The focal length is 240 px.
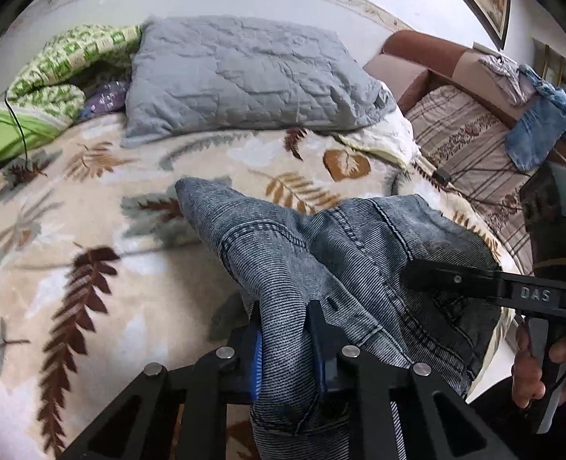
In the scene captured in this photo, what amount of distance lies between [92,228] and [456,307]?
35.6 centimetres

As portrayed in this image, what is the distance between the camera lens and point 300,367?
0.090 metres

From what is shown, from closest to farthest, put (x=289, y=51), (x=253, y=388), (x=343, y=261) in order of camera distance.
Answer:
(x=253, y=388), (x=343, y=261), (x=289, y=51)

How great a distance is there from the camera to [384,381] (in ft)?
0.189

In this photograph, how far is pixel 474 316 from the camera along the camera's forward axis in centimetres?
12.4

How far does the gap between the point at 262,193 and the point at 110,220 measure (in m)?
0.201

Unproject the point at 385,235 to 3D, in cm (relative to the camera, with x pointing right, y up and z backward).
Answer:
(8.1, -0.3, -17.5)

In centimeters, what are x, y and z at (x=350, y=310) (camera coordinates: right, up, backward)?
(3.9, -4.6, -12.8)

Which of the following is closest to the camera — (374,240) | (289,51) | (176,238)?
(374,240)

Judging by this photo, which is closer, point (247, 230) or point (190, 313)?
point (247, 230)

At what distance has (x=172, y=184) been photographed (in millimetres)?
294

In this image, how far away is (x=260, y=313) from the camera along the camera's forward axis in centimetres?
10.2

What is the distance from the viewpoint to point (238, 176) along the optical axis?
0.340 m

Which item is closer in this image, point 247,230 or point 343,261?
point 247,230

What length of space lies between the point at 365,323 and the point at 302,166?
1.088 feet

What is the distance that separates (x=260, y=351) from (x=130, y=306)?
140 millimetres

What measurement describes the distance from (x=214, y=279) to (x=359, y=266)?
0.124 meters

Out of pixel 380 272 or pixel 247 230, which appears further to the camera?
pixel 380 272

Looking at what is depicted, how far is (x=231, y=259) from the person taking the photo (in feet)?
0.387

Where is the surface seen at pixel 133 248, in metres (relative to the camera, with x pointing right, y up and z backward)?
(-0.147, -0.015, -0.199)

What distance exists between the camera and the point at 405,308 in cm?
14.4

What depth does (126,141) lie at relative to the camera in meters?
0.361

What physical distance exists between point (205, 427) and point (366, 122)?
2.066 ft
